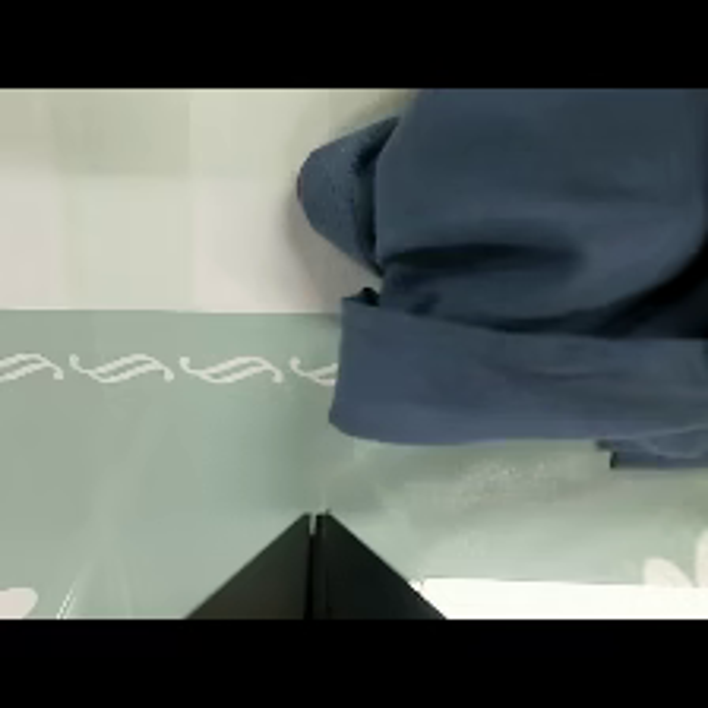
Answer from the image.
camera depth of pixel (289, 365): 24.5 centimeters.
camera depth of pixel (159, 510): 26.5 centimeters.
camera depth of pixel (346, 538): 17.4 centimeters.
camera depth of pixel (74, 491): 26.1 centimeters.
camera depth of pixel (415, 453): 26.0 centimeters.
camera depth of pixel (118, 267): 23.3 centimeters.
